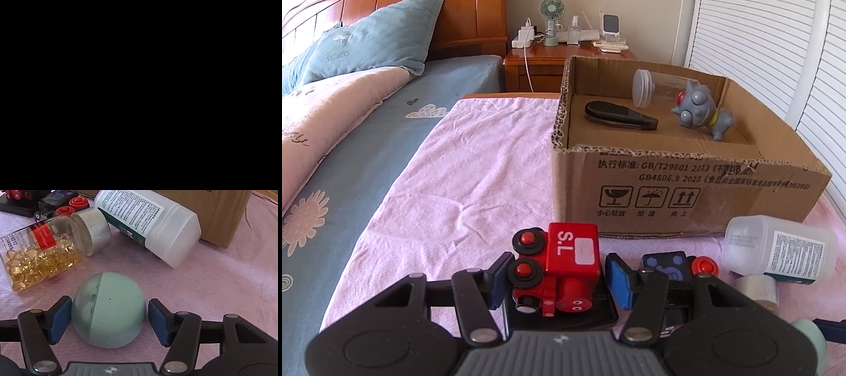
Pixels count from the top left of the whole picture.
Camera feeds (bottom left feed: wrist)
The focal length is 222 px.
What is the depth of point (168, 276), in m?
0.19
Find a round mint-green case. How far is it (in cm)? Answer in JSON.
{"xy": [108, 311], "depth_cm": 11.8}
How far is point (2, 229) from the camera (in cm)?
22.9
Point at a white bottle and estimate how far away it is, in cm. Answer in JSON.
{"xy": [148, 219], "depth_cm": 16.2}
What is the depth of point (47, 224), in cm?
16.5
